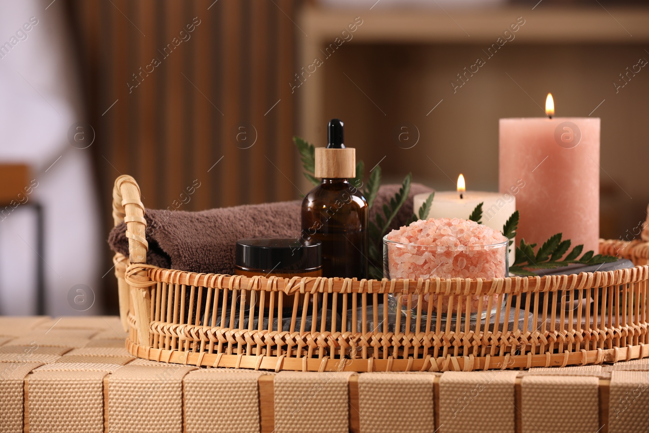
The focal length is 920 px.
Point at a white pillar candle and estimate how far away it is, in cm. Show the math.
Pixel: (469, 203)
Opposite edges: (414, 198), (511, 214)
Size in the image = √((511 − 414)² + (214 − 198)²) = 98 px
Actual size ≈ 6.6 cm
Depth = focal length × actual size ÷ size in the image = 920 × 6.6 ÷ 98 = 62.0 cm
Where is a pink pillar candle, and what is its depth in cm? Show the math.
Pixel: (553, 177)
Opposite edges: (537, 119), (573, 246)
Size in the image = √((573 − 537)² + (246 − 119)²) = 132 px
Actual size ≈ 9.0 cm
Depth = focal length × actual size ÷ size in the image = 920 × 9.0 ÷ 132 = 62.7 cm
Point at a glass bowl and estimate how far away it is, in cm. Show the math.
Pixel: (443, 269)
Opposite edges: (383, 270), (508, 270)
Size in the image = 508 − 383 = 125 px
Actual size ≈ 7.2 cm
Depth = focal length × actual size ÷ size in the image = 920 × 7.2 ÷ 125 = 53.0 cm
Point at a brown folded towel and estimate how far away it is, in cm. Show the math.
Pixel: (228, 228)
Opposite edges: (113, 248), (430, 189)
Size in the image = √((430 − 113)² + (248 − 189)²) = 322 px
Actual size ≈ 20.6 cm
Depth = focal length × actual size ÷ size in the image = 920 × 20.6 ÷ 322 = 58.9 cm
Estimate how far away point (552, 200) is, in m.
0.621
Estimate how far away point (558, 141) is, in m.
0.621
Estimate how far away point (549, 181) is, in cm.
62.1
